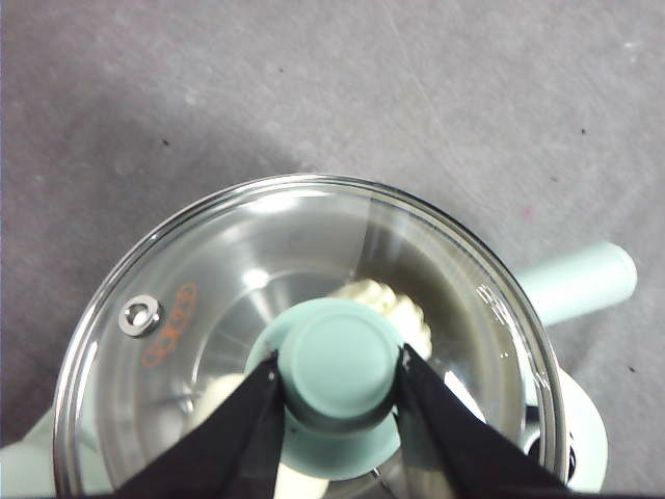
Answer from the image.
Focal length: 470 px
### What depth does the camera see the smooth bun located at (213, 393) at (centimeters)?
17.8 cm

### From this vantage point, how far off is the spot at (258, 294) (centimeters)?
18.1 cm

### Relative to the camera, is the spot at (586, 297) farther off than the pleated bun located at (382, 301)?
yes

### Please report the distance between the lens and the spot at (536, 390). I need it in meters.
0.159 m

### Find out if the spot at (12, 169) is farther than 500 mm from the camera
no

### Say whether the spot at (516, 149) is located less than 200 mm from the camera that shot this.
no

